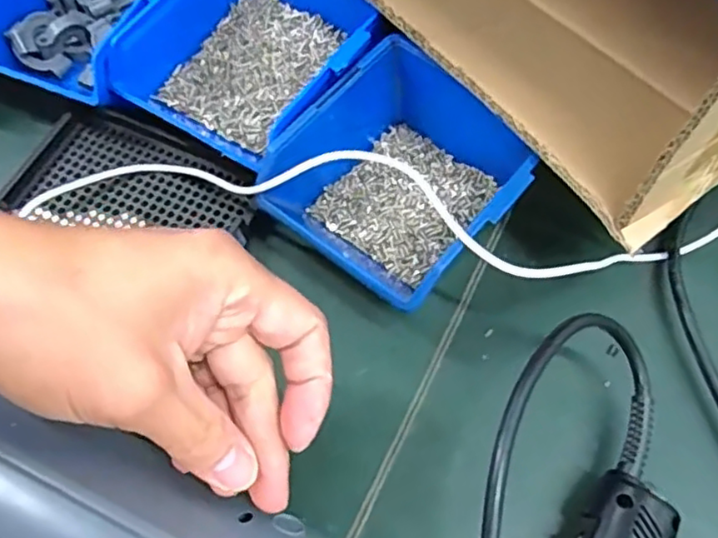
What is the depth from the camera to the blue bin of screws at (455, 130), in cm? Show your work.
Edge pixels: (468, 90), (317, 251)
Actual size across the line of sight ≈ 12.1 cm
Apparent size = √((468 − 317)² + (251 − 90)²) = 221 px
Focal length ≈ 640 px
Distance = focal length × actual size ÷ apparent size = 640 × 12.1 ÷ 221 = 35.0 cm
